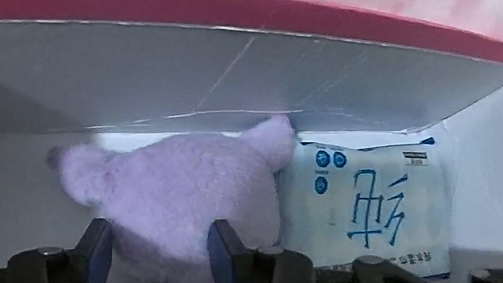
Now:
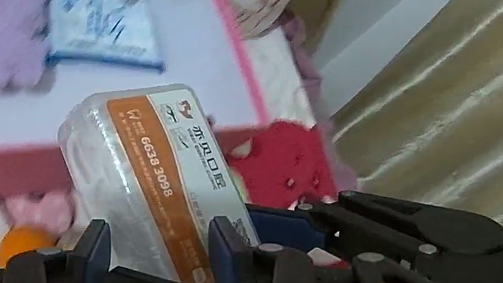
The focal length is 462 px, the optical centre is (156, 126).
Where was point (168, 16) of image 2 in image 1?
[473, 187]
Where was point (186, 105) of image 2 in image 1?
out of view
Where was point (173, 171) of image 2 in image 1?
out of view
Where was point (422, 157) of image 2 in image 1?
out of view
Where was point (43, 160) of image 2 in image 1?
out of view
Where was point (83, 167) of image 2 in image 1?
out of view
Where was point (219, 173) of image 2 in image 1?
out of view
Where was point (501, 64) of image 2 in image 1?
out of view
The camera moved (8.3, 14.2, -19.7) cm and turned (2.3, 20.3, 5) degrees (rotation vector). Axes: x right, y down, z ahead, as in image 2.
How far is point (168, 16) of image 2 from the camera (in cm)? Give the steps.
In image 1: (473, 187)
Lens distortion: too large to triangulate
Depth: about 45.5 cm
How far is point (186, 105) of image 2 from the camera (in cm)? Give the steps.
In image 1: out of view, so can't triangulate
Depth: about 18.4 cm
